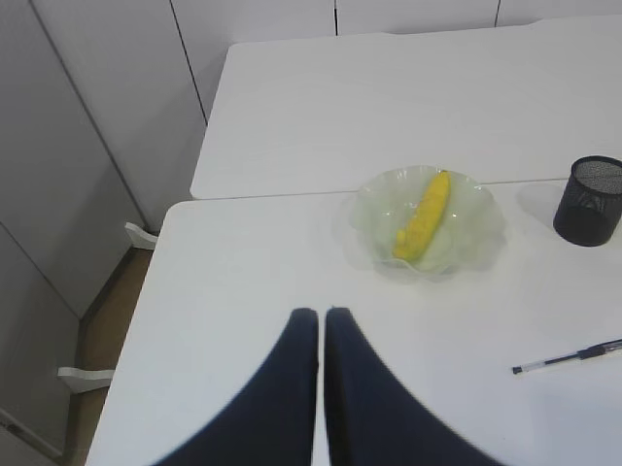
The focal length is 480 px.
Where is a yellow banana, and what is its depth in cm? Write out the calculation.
Position in the image: (413, 238)
Edges: (415, 210), (437, 225)
Size in the image = sqrt((437 - 415)^2 + (225 - 210)^2) = 27 px
Physical size: about 3.9 cm
Depth = focal length * physical size / size in the image = 480 * 3.9 / 27 = 69.3 cm
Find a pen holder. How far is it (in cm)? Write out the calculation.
Position in the image: (588, 214)
Edges: (578, 244), (607, 157)
Size in the image = sqrt((607 - 578)^2 + (244 - 157)^2) = 92 px
Physical size: about 12.7 cm
Depth = focal length * physical size / size in the image = 480 * 12.7 / 92 = 66.3 cm
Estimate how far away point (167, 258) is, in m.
0.742
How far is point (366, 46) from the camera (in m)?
1.179
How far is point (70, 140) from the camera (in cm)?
134.9
